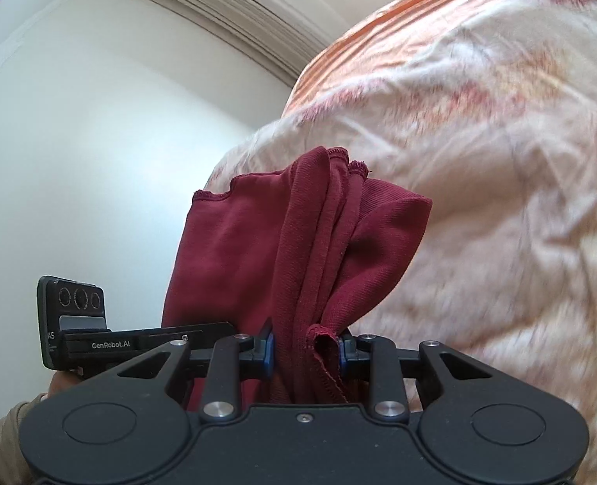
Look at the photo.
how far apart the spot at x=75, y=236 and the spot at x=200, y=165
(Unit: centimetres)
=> 85.0 cm.
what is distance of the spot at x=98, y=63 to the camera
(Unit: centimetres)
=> 131.3 cm.
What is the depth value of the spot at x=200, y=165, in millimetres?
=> 1689 mm.
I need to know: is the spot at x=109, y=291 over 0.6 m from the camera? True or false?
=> True.
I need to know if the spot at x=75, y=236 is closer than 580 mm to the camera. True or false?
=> False.
